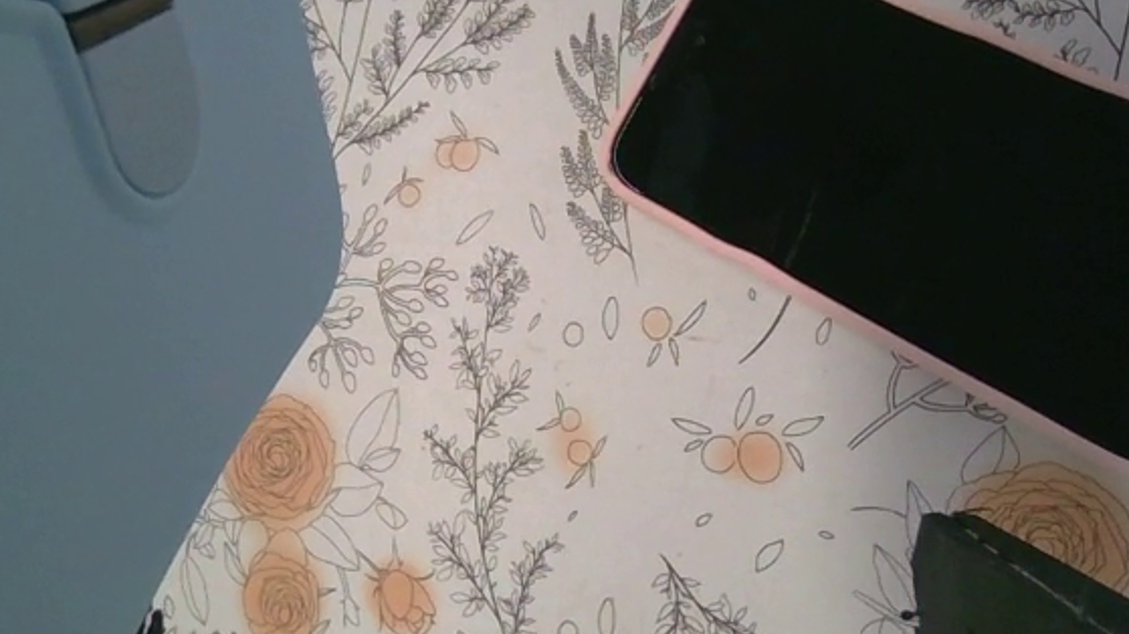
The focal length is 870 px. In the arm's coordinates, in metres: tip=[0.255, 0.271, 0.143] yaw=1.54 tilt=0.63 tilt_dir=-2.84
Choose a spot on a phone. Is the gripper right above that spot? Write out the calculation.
Phone: at (1075, 243)
Spot straight below the gripper: (672, 469)
Error right in the image ~ 0.092 m
Error up in the image ~ 0.051 m
Image right, in the arm's axes = (cos(yaw), sin(yaw)) = (cos(1.54), sin(1.54)) = (0.031, 1.000)
Image up, in the arm's axes = (-sin(yaw), cos(yaw)) = (-1.000, 0.031)
Move = error right * image right + error up * image up = 0.092 * (0.031, 1.000) + 0.051 * (-1.000, 0.031) = (-0.048, 0.094) m
Target = tip + move = (0.255, 0.271) + (-0.048, 0.094) = (0.207, 0.365) m
Length of the move = sqrt((-0.048)**2 + 0.094**2) = 0.106 m
Lined up (within 0.02 m)? 0.106 >= 0.02, so no
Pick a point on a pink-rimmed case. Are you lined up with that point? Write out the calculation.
Pink-rimmed case: at (913, 7)
Spot straight below the gripper: (672, 469)
Error right in the image ~ 0.065 m
Error up in the image ~ 0.113 m
Image right, in the arm's axes = (cos(yaw), sin(yaw)) = (cos(1.54), sin(1.54)) = (0.031, 1.000)
Image up, in the arm's axes = (-sin(yaw), cos(yaw)) = (-1.000, 0.031)
Move = error right * image right + error up * image up = 0.065 * (0.031, 1.000) + 0.113 * (-1.000, 0.031) = (-0.111, 0.069) m
Target = tip + move = (0.255, 0.271) + (-0.111, 0.069) = (0.144, 0.340) m
Length of the move = sqrt((-0.111)**2 + 0.069**2) = 0.131 m
Lined up (within 0.02 m)? 0.131 >= 0.02, so no
